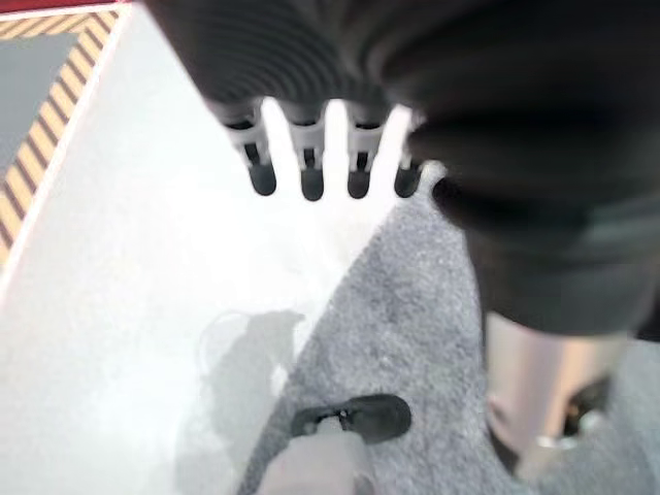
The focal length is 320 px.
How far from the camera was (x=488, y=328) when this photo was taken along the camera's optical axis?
0.158 feet

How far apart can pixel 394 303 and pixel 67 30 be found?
1.07 m

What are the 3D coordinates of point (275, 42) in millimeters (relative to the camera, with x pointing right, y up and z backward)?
(-11, 43, -63)

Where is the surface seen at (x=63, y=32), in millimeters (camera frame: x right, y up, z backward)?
(-697, 604, -822)

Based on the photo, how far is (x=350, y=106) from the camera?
0.297 ft

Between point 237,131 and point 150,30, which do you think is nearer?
point 237,131

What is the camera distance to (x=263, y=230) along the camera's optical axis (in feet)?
2.19

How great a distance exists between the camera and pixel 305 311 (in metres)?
0.61

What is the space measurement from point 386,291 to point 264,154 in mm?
511

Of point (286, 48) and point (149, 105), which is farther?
point (149, 105)

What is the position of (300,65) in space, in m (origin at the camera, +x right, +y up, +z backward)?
(-0.007, 0.043, -0.069)

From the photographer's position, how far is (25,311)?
1.979 ft

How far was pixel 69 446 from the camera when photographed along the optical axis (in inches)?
21.20

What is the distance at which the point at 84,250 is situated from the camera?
644mm

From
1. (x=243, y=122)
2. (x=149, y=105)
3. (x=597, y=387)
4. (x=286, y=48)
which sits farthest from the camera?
(x=149, y=105)

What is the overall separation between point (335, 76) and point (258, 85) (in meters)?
0.02

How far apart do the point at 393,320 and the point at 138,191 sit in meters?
0.59

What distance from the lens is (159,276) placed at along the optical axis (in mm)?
630

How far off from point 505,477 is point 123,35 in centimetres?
128.3

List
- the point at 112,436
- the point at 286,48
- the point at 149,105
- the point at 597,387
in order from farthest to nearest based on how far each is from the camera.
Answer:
the point at 149,105
the point at 112,436
the point at 286,48
the point at 597,387

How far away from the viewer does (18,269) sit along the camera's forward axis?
628 mm

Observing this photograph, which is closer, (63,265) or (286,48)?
(286,48)
